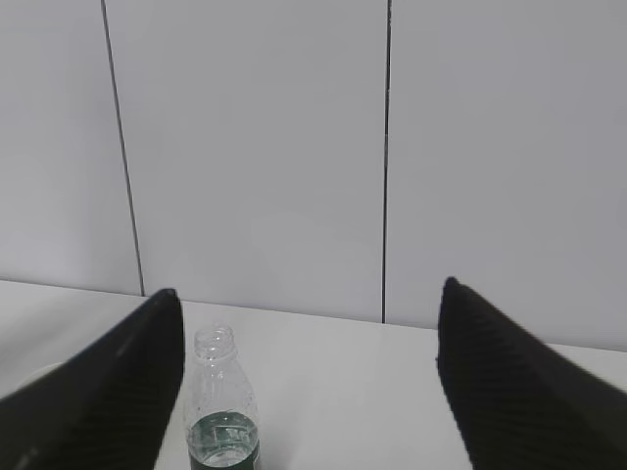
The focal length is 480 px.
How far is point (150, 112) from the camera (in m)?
0.711
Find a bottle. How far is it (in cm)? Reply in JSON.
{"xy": [220, 406], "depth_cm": 37.2}
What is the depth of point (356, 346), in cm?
66.0
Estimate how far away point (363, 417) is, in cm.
52.9
